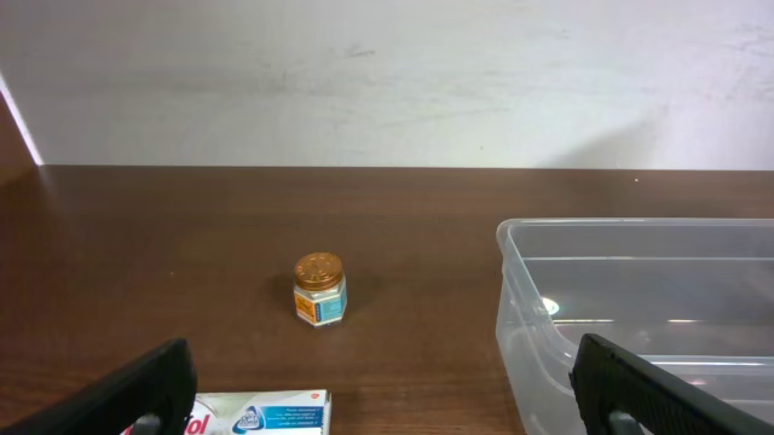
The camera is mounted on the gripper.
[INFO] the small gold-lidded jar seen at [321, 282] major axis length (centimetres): 6.1
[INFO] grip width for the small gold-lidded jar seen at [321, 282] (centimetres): 4.3
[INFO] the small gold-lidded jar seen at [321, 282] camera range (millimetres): 317
